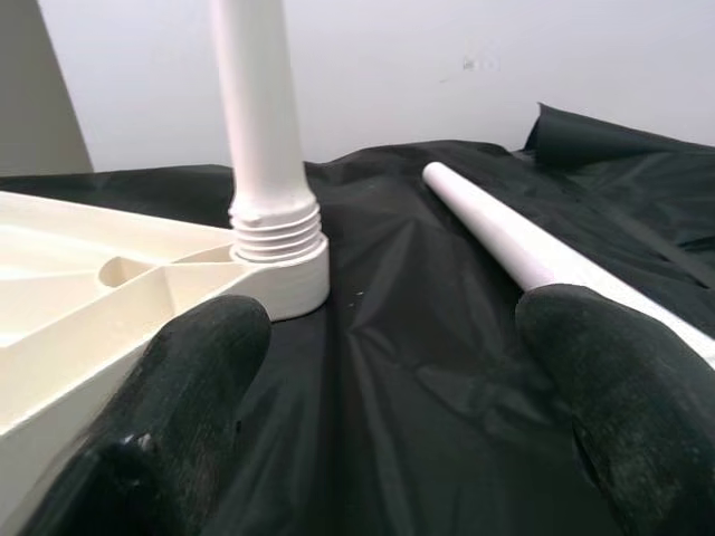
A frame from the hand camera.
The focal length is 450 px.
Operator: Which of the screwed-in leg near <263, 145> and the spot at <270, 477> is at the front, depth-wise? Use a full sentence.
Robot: Looking at the screwed-in leg near <263, 145> and the spot at <270, 477>, what sits nearer the lens is the spot at <270, 477>.
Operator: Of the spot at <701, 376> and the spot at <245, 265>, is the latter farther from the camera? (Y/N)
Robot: Y
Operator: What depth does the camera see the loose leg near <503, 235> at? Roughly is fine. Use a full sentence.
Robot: In this image, the depth of the loose leg near <503, 235> is roughly 9 inches.
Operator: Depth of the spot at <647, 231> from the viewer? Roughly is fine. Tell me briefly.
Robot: The depth of the spot at <647, 231> is 11 inches.
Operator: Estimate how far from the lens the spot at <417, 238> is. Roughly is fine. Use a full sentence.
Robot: The spot at <417, 238> has a depth from the camera of 11 inches.
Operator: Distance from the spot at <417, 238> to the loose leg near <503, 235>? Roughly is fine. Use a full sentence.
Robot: Going straight from the loose leg near <503, 235> to the spot at <417, 238> covers 2 inches.
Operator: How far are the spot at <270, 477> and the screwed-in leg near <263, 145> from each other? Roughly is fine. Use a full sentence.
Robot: The straight-line distance between the spot at <270, 477> and the screwed-in leg near <263, 145> is 6 inches.
